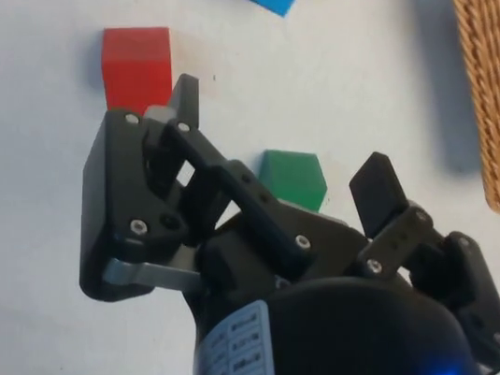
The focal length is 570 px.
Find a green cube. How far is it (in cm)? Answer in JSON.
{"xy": [292, 176], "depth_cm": 50.1}
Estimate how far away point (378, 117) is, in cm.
50.7
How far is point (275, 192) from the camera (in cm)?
49.3
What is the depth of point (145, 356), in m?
0.736
